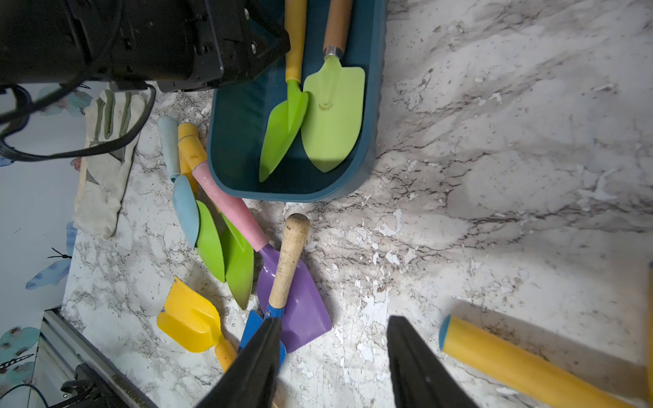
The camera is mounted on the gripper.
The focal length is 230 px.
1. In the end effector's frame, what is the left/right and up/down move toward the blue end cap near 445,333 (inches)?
3.2in to the right / 2.4in down
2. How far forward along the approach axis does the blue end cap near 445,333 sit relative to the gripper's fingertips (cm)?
4.4cm
